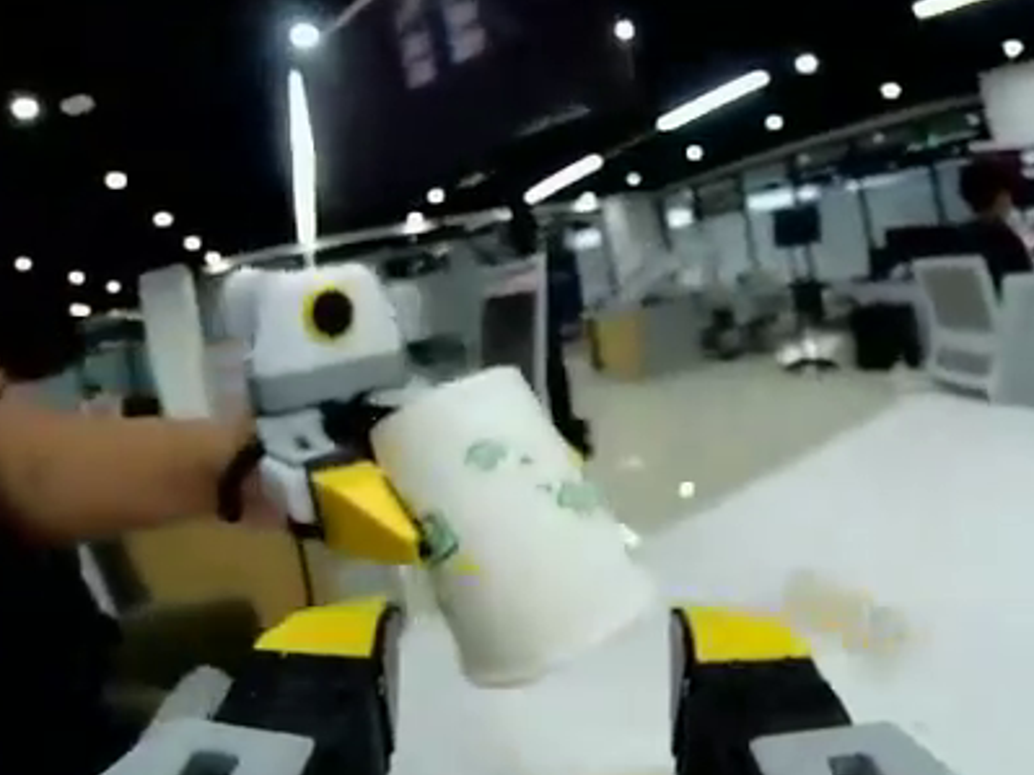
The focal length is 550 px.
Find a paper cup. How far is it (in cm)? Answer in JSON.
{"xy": [537, 579], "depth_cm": 13.6}
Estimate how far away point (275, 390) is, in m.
0.233
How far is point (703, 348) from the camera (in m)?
5.684
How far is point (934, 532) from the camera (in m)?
0.516
